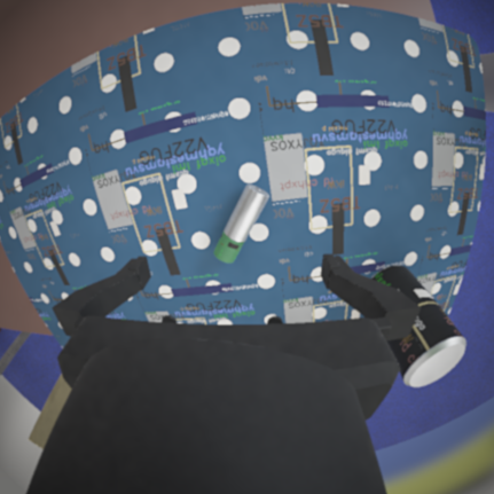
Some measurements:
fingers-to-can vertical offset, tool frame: 63 mm down
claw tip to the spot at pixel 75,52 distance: 259 mm
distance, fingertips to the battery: 76 mm
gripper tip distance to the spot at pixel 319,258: 133 mm
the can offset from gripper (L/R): 151 mm right
